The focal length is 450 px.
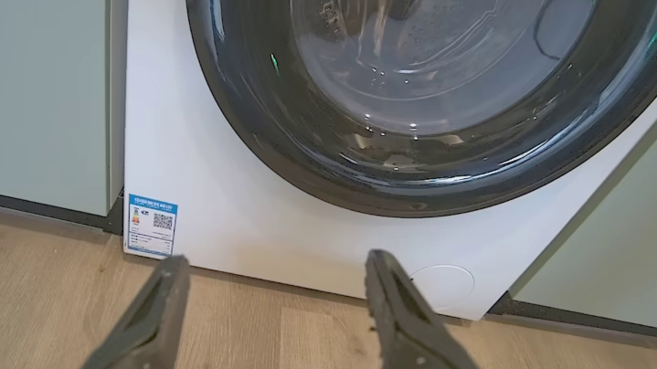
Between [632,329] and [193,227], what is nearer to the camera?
[193,227]

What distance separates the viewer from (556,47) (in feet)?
1.60

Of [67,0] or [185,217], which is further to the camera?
[185,217]

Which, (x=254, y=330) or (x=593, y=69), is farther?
(x=254, y=330)

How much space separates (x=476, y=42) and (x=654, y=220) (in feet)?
1.37

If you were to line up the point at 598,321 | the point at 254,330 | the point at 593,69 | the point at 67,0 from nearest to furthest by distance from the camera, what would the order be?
the point at 67,0 → the point at 593,69 → the point at 254,330 → the point at 598,321

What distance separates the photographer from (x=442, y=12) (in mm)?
473

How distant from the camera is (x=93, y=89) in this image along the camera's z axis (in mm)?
500

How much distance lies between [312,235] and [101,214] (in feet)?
1.01

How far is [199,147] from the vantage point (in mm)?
541

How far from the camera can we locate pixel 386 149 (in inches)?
21.11

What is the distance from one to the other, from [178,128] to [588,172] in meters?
0.51

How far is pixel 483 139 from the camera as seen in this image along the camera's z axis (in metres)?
0.53

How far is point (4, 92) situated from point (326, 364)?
554 millimetres

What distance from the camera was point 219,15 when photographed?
42.5 centimetres

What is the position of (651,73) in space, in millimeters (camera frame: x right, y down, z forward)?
(319, -110, 468)

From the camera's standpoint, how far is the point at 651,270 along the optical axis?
29.40 inches

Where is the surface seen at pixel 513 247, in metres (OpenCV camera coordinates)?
(0.267, 0.093, 0.671)

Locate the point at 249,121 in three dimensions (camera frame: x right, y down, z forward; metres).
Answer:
(-0.086, -0.070, 0.491)

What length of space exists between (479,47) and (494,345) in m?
0.53

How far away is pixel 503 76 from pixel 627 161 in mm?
231

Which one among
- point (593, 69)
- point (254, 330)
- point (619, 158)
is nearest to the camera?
point (593, 69)

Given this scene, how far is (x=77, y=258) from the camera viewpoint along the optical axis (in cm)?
65.3
